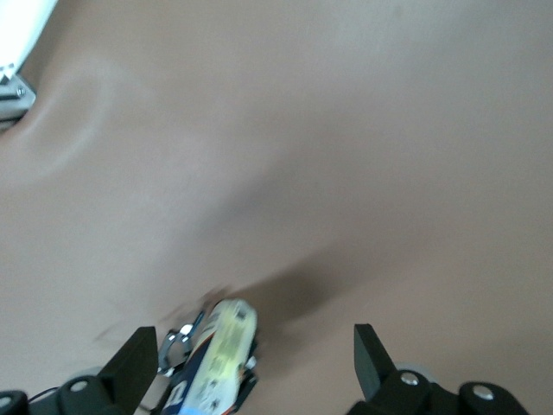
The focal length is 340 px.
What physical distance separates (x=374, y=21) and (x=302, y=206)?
0.753 feet

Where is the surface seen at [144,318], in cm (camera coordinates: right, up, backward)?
(-22.2, -18.1, -55.0)

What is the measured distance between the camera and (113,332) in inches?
22.57

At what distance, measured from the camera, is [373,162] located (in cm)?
41.3

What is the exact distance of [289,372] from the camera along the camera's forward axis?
55.9 cm

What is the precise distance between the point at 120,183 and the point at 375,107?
0.354m

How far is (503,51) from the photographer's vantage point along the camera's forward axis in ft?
1.143

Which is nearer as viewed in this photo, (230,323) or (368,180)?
(368,180)

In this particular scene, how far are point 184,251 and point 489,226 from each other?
0.416m

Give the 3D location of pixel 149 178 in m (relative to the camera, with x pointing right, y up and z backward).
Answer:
(-0.179, 0.042, -0.463)

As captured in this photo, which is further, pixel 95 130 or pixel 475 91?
pixel 95 130

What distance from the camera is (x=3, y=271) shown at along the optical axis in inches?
21.93

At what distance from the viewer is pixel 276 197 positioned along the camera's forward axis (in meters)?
0.449

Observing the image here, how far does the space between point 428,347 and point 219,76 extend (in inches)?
19.10

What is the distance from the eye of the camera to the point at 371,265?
46.6 cm

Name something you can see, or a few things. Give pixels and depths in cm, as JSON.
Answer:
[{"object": "can", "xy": [218, 354], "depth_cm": 40.3}]

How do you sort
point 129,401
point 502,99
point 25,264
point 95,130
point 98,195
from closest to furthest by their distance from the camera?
point 129,401 < point 502,99 < point 95,130 < point 98,195 < point 25,264

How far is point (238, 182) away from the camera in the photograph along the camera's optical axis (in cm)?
44.9
